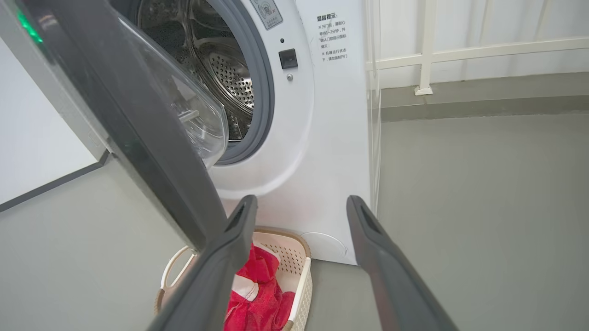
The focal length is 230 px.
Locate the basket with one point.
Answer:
(299, 257)

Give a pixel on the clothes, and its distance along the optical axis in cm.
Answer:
(257, 299), 42.3 cm

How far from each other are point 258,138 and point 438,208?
0.521 metres

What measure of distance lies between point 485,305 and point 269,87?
1.803 feet

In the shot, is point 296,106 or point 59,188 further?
point 59,188

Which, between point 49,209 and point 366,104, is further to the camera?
point 49,209

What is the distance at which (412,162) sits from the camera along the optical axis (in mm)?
761

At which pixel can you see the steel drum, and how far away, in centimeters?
(225,69), 70.2 centimeters

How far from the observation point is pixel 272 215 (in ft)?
1.592

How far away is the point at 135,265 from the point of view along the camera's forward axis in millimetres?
689

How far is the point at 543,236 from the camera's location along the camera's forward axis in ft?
1.530

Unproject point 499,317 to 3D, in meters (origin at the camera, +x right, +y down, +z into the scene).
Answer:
(0.370, 0.276, 0.379)

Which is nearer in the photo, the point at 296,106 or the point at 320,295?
the point at 296,106

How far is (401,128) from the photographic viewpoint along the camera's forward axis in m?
0.943

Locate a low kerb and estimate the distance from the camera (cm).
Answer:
(478, 97), 87.7 cm

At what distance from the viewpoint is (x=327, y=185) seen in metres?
0.386

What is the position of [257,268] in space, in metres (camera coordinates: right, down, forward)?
(-0.070, 0.209, 0.448)

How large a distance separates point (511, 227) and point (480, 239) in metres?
0.083

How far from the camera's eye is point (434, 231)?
547mm

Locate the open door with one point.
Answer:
(152,138)

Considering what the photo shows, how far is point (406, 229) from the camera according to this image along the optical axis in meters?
0.569

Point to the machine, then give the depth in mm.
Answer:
(332, 161), 352 mm

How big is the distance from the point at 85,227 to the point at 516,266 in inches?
54.82
